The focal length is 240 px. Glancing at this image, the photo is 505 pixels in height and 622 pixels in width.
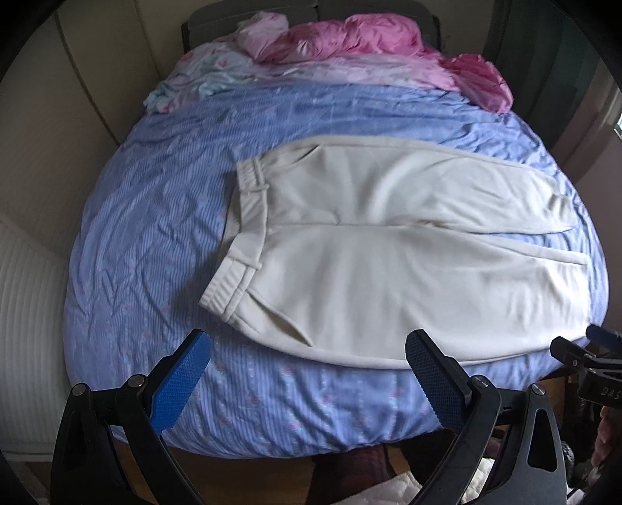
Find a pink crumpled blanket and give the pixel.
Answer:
(369, 42)

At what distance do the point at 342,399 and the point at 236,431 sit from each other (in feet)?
0.548

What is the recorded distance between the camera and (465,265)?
337 mm

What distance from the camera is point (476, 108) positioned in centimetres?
55.7

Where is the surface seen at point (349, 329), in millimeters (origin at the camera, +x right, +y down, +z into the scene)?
(56, 88, 311)

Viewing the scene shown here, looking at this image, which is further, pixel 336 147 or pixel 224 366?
pixel 336 147

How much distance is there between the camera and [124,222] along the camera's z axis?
0.417 m

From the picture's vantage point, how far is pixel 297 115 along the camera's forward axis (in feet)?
1.611

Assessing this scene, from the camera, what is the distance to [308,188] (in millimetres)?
395

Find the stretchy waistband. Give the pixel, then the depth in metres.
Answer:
(241, 241), 0.343 metres

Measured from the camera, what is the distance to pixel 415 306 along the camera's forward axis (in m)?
0.321

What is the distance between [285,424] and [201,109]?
0.803 m

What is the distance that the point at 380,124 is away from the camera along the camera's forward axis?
0.476 m

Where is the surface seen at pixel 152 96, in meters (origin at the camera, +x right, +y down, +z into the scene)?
(-0.668, -0.718, 0.673)

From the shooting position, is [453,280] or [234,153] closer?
[453,280]

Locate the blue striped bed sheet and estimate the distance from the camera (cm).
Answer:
(147, 241), 39.4 cm

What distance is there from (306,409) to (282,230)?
0.268 m

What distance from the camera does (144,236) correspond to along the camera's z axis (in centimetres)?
39.6

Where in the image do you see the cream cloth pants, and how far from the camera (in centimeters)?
(388, 248), 34.9 centimeters

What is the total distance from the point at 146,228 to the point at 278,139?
34.1 centimetres

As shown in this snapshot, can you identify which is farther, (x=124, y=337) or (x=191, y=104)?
(x=191, y=104)
